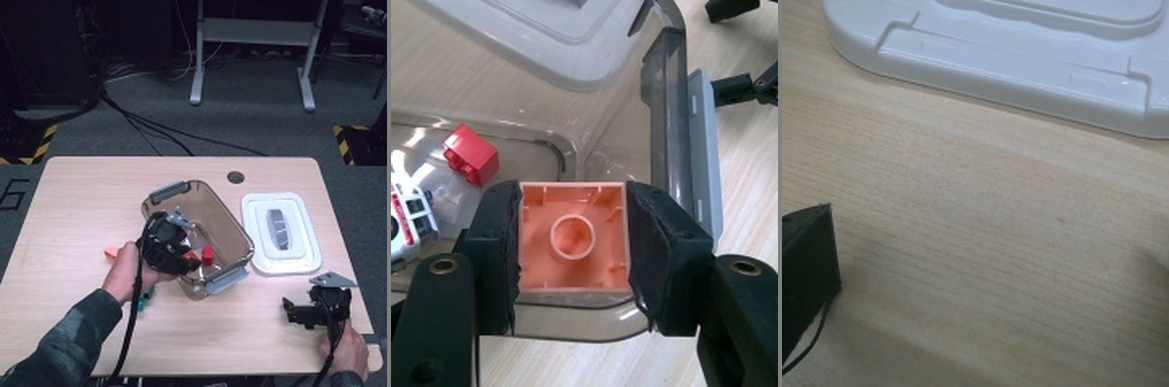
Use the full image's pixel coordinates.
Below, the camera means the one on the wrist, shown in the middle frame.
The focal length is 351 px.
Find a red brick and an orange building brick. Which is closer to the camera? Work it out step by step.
Red brick: at (470, 152), depth ≈ 22.9 cm
Orange building brick: at (573, 239), depth ≈ 11.1 cm
Comparison: 11.1 < 22.9
Closer: orange building brick
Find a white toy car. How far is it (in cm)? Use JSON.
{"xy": [393, 209], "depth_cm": 20.2}
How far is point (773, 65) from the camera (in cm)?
25.4
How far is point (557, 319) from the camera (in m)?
0.110
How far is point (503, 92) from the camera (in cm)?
28.4
